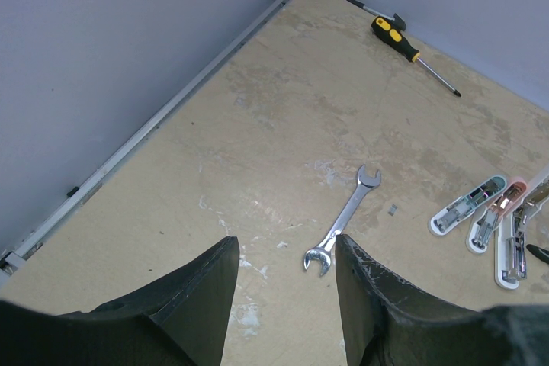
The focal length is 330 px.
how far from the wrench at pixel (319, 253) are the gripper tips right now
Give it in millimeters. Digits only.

253

